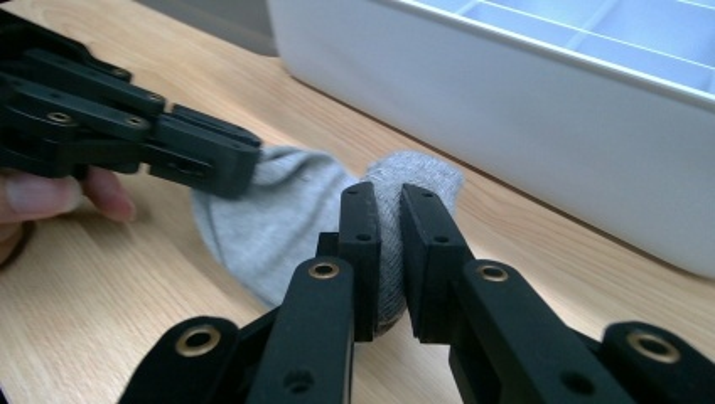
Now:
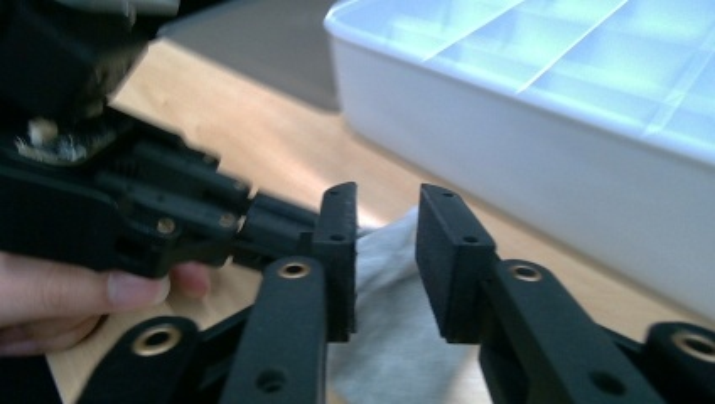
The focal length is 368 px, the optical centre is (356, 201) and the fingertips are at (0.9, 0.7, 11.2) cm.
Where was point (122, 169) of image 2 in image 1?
[11, 70]
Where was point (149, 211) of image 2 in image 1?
[38, 102]
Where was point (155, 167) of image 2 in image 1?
[53, 71]
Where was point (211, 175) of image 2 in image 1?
[120, 85]
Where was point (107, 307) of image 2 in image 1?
[10, 214]
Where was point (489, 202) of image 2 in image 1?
[432, 146]
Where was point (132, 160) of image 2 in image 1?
[24, 65]
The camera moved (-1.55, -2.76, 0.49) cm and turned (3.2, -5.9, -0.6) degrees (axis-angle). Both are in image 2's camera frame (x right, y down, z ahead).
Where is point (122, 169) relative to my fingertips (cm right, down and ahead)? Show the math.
In image 1: (11, 70)
Lens distortion: small
With the camera's turn undone = (11, 70) rotated by (-3.2, 5.9, 0.6) degrees = (82, 99)
Disparity in y = 99 − 169 = -70 px
Pixels from centre = 99 − 201 = -102 px
Depth = (focal length × move down − pixels from centre × move ahead) / disparity = (368 × (-2.76) − (-102) × 0.49) / (-70) = (-1015.68 − (-49.98)) / (-70) = -965.7 / (-70) = 13.8 cm
Right of the camera ≈ -8.9 cm
Down from the camera ≈ -1.2 cm
From the fingertips = (right, down, depth) − fingertips = (-8.9, -1.2, 13.8) − (0.9, 0.7, 11.2) = (-9.8, -1.9, 2.6) cm
Between the fingers? no
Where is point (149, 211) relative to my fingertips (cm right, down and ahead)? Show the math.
In image 1: (38, 102)
Lens distortion: small
With the camera's turn undone = (38, 102) rotated by (-3.2, 5.9, 0.6) degrees = (103, 128)
Disparity in y = 128 − 211 = -83 px
Pixels from centre = 128 − 201 = -73 px
Depth = (focal length × move down − pixels from centre × move ahead) / disparity = (368 × (-2.76) − (-73) × 0.49) / (-83) = (-1015.68 − (-35.77)) / (-83) = -979.91 / (-83) = 11.8 cm
Right of the camera = (x − centre x) × depth / focal length = (149 − 356) × 11.8 / 368 = -6.6 cm
Down from the camera = (y − centre y) × depth / focal length = (211 − 201) × 11.8 / 368 = 0.3 cm
From the fingertips = (right, down, depth) − fingertips = (-6.6, 0.3, 11.8) − (0.9, 0.7, 11.2) = (-7.5, -0.4, 0.6) cm
Between the fingers? no
